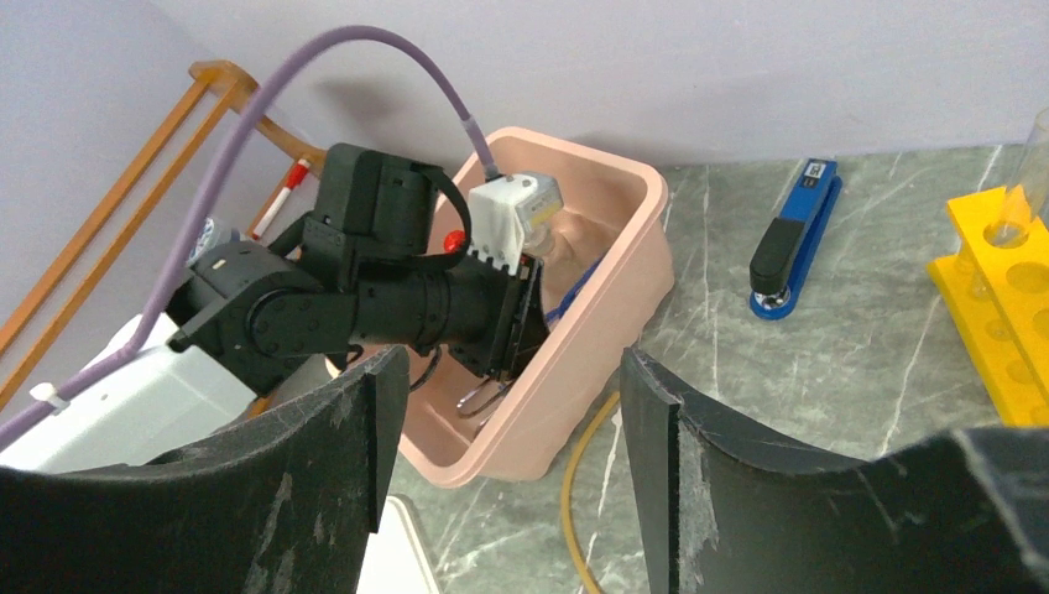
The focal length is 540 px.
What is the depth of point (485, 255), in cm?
40.3
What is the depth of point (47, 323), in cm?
52.1
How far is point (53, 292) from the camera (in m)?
0.515
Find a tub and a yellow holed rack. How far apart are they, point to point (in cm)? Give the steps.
Tub: pixel (580, 359), depth ≈ 43.5 cm
Yellow holed rack: pixel (1002, 297), depth ≈ 31.7 cm
Offset across the image ≈ 24.8 cm
Depth offset = 43.5 − 31.7 = 11.8 cm
Distance = √(offset across the image² + depth offset²) = √(24.8² + 11.8²) = 27.5 cm
